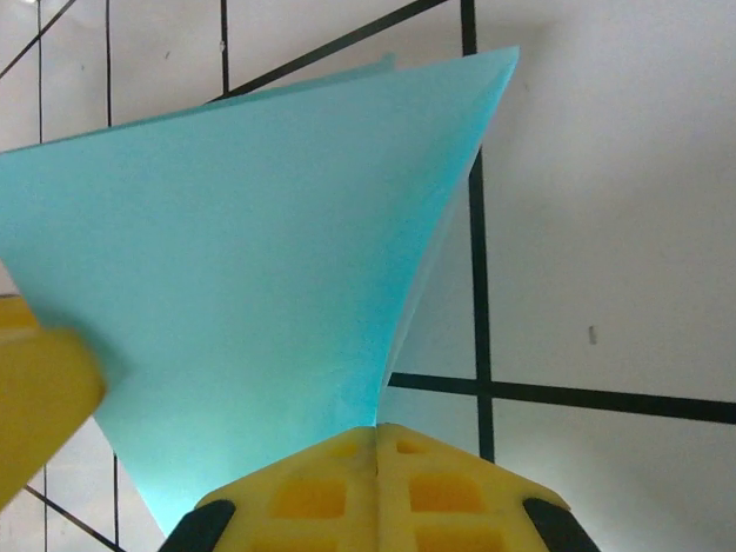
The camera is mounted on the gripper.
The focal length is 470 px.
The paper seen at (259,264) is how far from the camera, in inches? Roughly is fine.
About 3 inches.

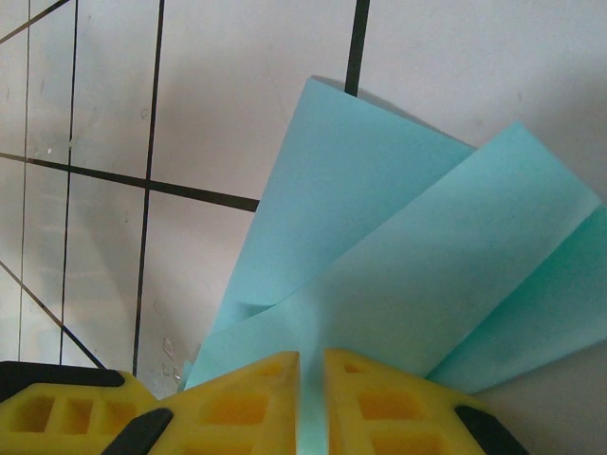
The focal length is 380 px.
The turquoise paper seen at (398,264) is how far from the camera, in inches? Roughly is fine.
About 3 inches.

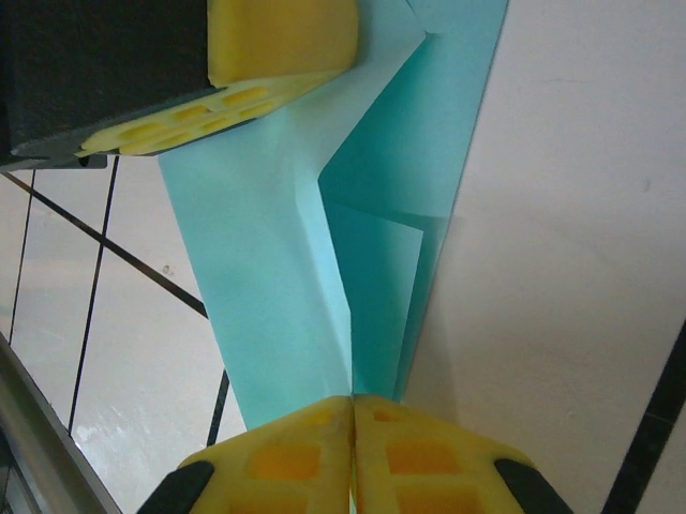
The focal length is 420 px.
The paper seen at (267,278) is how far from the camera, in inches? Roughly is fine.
About 5 inches.

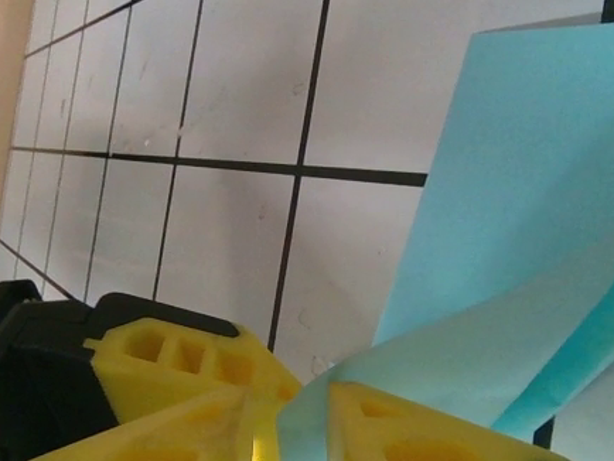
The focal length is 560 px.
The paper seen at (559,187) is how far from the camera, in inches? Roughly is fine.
About 5 inches.

